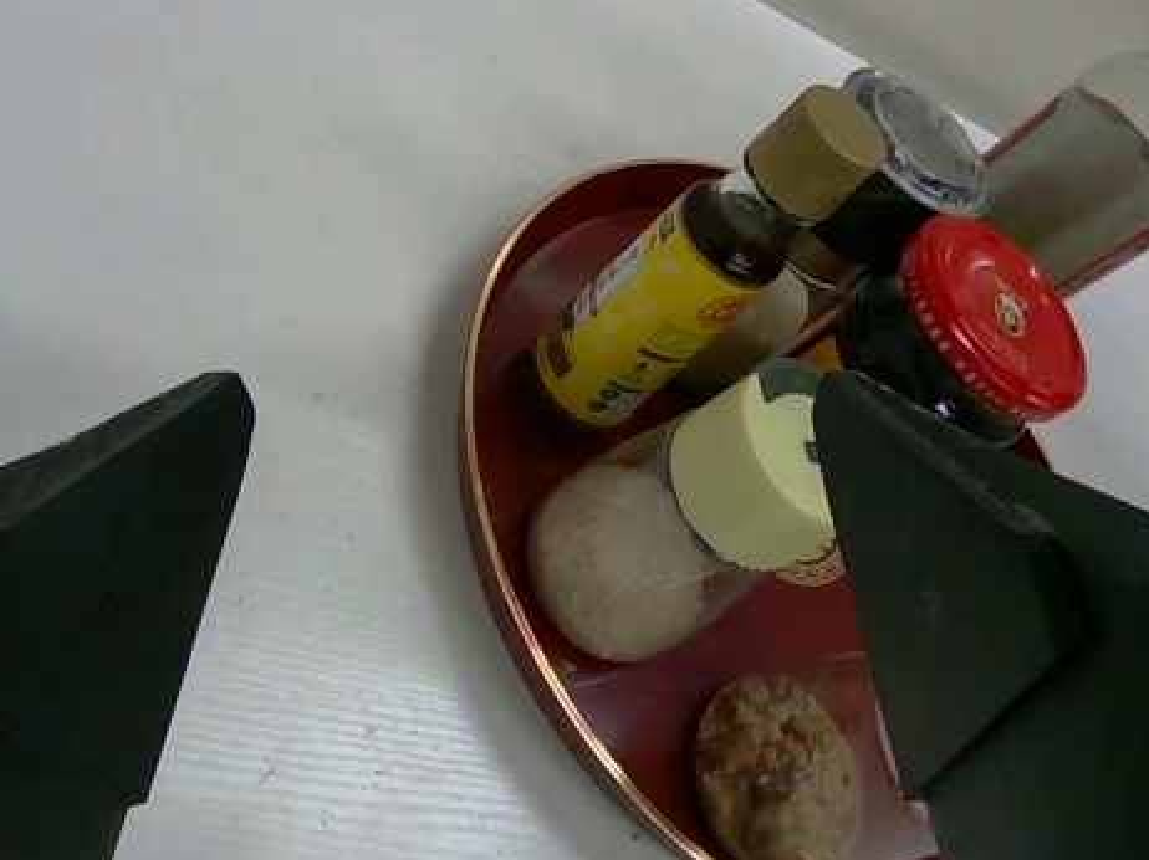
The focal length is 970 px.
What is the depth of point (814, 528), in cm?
23.7
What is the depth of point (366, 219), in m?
0.357
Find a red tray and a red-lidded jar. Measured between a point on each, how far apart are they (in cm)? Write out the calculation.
Red tray: pixel (622, 719), depth ~ 29.8 cm
Red-lidded jar: pixel (961, 329), depth ~ 25.8 cm
Offset across the image ~ 15.0 cm
Depth offset = 29.8 - 25.8 = 4.0 cm
Total distance = sqrt(offset across the image**2 + depth offset**2) = sqrt(15.0**2 + 4.0**2) = 15.5 cm
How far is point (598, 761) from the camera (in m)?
0.267
